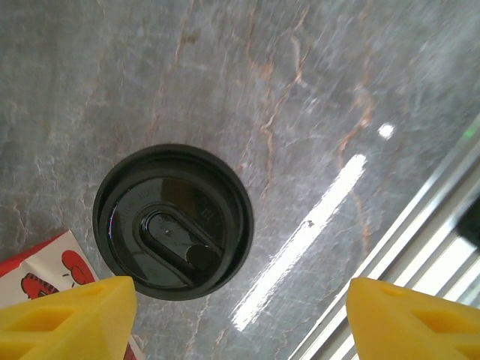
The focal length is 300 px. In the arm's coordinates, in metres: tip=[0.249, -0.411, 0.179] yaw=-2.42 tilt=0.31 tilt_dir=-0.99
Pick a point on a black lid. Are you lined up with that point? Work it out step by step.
Black lid: pixel (173, 220)
Spot straight below the gripper: (236, 233)
Error right in the picture ~ -0.032 m
Error up in the picture ~ 0.006 m
Picture right, in the arm's axes = (cos(yaw), sin(yaw)) = (cos(-2.42), sin(-2.42)) = (-0.751, -0.661)
Picture up, in the arm's axes = (-sin(yaw), cos(yaw)) = (0.661, -0.751)
Move = error right * picture right + error up * picture up = -0.032 * (-0.751, -0.661) + 0.006 * (0.661, -0.751) = (0.028, 0.017) m
Goal = tip + move = (0.249, -0.411) + (0.028, 0.017) = (0.277, -0.394) m
Distance to move = sqrt(0.028**2 + 0.017**2) = 0.033 m
Lined up (within 0.02 m)? 0.033 >= 0.02, so no
